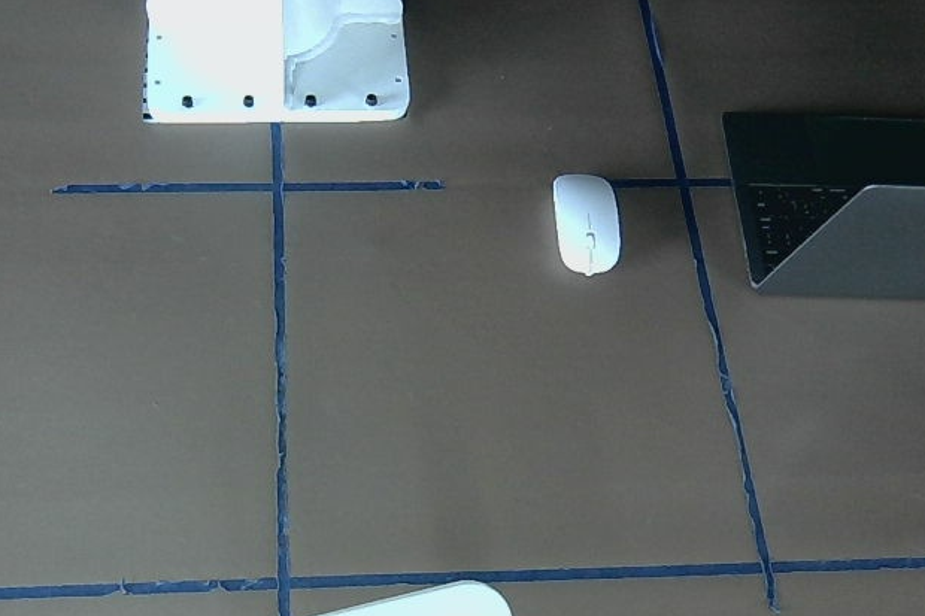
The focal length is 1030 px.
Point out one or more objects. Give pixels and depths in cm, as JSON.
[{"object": "grey laptop", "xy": [858, 208], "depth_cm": 78.1}, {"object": "white computer mouse", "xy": [585, 206], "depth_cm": 97.5}]
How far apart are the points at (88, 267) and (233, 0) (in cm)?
29.2
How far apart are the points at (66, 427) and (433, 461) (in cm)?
31.6
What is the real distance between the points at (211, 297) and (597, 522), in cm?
39.9
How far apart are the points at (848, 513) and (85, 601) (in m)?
0.64
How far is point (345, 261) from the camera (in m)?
0.96
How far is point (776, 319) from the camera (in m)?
0.96
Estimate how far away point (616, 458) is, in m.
0.89
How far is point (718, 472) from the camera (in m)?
0.89
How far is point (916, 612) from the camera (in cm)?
84.9
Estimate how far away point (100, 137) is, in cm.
101.4
